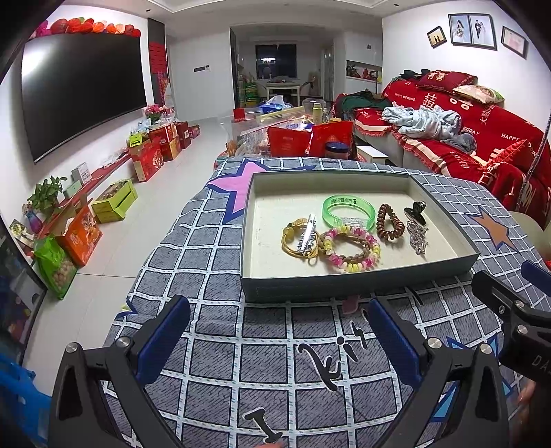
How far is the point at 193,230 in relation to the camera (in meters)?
0.282

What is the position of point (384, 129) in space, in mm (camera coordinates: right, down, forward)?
(913, -914, 1499)

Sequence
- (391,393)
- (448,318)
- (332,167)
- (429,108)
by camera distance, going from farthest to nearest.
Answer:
1. (429,108)
2. (332,167)
3. (448,318)
4. (391,393)

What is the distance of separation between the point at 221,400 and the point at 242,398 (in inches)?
0.65

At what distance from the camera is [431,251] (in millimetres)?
228

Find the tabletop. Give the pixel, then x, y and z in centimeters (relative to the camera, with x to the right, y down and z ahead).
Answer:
(214, 348), at (-5.4, 9.5, 15.7)

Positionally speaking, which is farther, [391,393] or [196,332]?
[196,332]

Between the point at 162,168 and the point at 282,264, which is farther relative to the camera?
the point at 162,168

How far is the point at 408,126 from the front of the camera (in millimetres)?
1241

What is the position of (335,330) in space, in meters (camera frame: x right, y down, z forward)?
(0.050, 0.082, 0.167)

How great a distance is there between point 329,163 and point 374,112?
7.087 ft

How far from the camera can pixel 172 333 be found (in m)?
0.082

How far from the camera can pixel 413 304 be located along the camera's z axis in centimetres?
17.9

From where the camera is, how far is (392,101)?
2.107 meters

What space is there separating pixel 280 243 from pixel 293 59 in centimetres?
597.9

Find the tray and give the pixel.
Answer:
(358, 286)

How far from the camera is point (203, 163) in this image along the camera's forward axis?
6.566 feet

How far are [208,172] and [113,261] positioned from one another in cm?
114.5

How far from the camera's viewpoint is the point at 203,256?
0.789 feet
